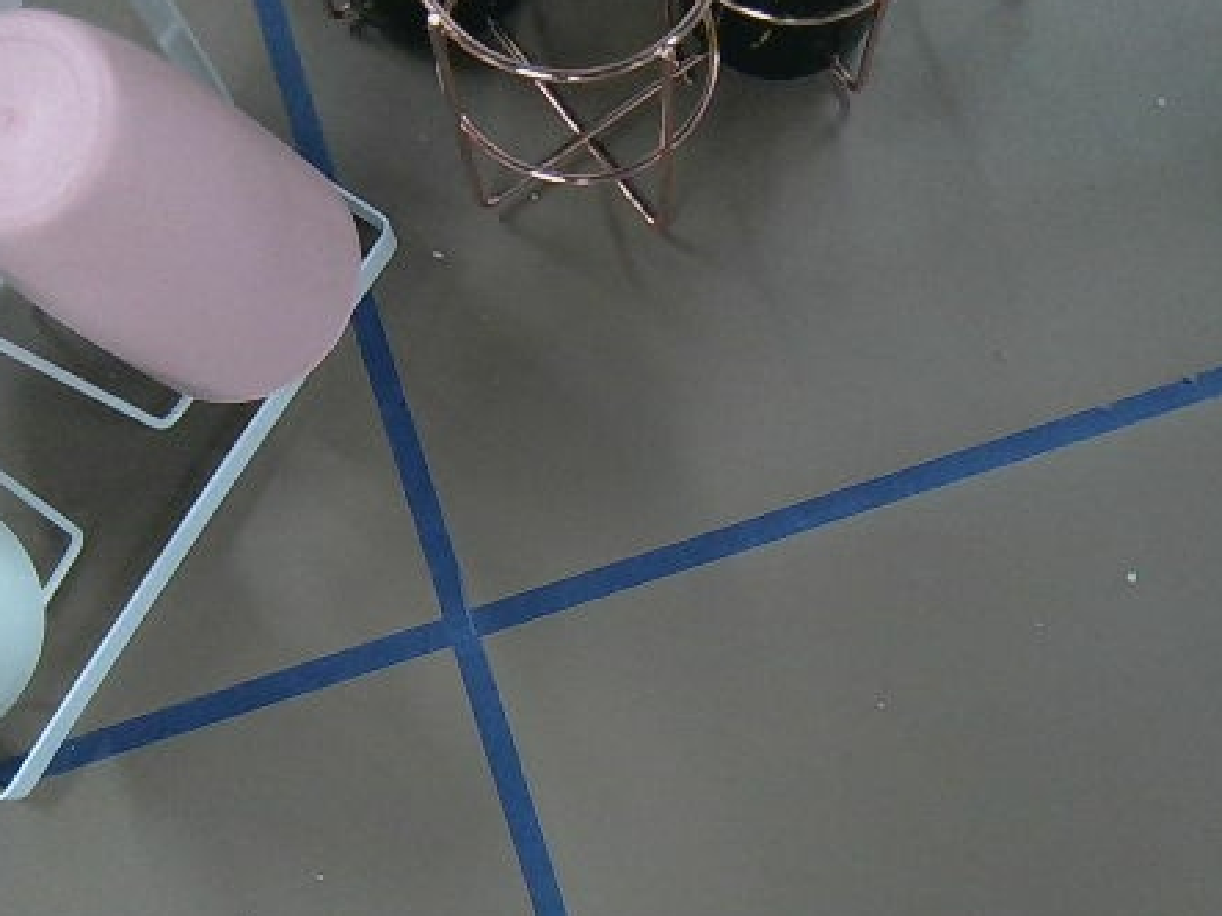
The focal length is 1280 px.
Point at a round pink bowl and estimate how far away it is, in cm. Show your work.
Location: (128, 200)
Edge pixels: (55, 315), (212, 91)
Size in pixels = √((212 − 55)² + (315 − 91)²) = 274 px
True size ≈ 6.5 cm
Depth = focal length × true size / size in pixels = 1280 × 6.5 / 274 = 30.4 cm
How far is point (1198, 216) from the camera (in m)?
0.456
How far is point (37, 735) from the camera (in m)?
0.416
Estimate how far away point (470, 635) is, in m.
0.428
